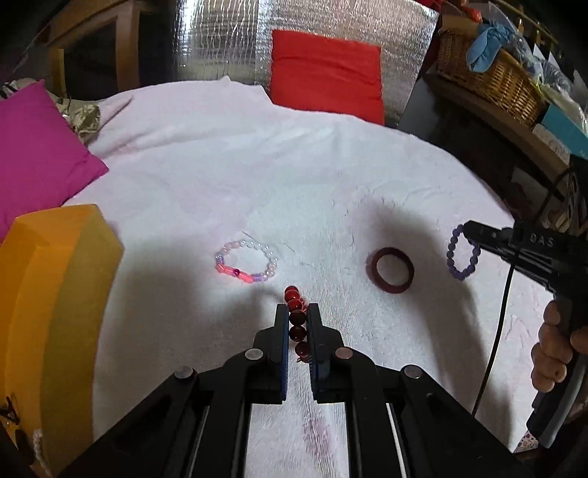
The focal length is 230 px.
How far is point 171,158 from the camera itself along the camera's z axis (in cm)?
30.4

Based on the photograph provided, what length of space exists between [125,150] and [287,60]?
1.871 feet

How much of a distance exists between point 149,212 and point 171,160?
0.130 metres

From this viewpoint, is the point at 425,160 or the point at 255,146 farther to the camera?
the point at 425,160

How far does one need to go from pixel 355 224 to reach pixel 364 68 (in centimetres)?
71.6

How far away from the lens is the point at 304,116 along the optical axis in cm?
46.3

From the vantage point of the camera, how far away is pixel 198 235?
0.687 feet

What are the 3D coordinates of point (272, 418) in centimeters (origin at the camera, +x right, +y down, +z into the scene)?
(-1.4, 11.3, 12.3)

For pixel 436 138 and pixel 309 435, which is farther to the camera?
pixel 436 138

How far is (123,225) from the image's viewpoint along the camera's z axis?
201 millimetres

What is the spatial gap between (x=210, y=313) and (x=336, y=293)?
0.108m

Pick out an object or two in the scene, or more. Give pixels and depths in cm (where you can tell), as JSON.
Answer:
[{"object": "magenta cushion", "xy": [35, 154]}, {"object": "purple round-bead bracelet", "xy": [463, 254]}, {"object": "red cushion", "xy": [325, 70], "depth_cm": 55.0}, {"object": "wicker basket", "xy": [493, 79]}, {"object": "red round-bead bracelet", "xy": [296, 313]}]

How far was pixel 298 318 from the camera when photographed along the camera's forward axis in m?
0.116

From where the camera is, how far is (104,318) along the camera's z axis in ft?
0.453

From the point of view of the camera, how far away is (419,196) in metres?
0.311

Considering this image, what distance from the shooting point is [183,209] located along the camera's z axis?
228mm

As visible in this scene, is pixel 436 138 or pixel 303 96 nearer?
pixel 303 96

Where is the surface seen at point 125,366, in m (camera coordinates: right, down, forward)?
(-0.130, 0.088, 0.122)
